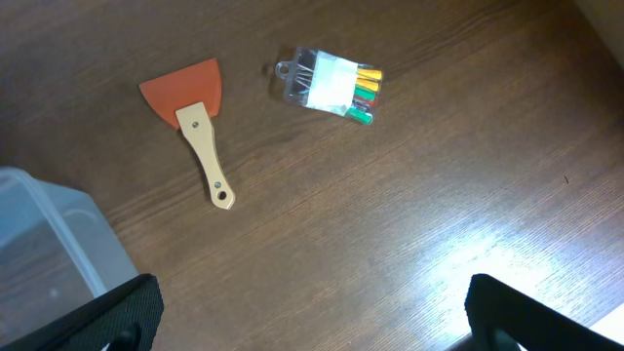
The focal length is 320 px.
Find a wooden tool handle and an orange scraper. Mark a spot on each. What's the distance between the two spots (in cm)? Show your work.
Wooden tool handle: pixel (196, 126), depth: about 37.0 cm
Orange scraper: pixel (182, 94), depth: about 38.5 cm
Gap across the image: about 4.7 cm
Depth gap = 38.5 - 37.0 = 1.5 cm
Distance = sqrt(gap across the image^2 + depth gap^2) = sqrt(4.7^2 + 1.5^2) = 4.9 cm
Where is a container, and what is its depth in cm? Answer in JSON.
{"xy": [51, 278], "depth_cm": 35.7}
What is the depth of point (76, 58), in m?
0.392
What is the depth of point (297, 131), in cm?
39.2
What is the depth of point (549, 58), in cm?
42.2
